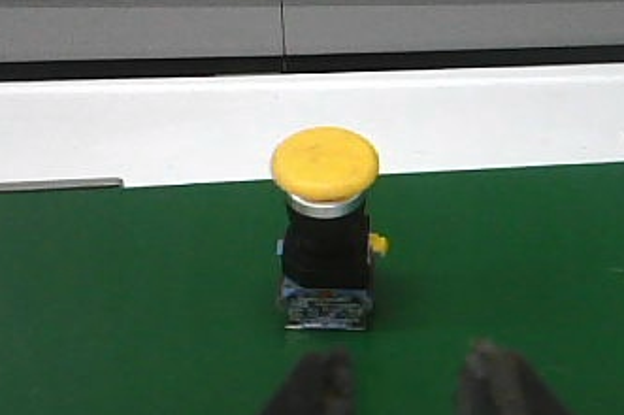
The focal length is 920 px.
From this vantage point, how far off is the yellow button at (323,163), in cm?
32.1 centimetres
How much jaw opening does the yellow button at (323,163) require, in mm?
37 millimetres
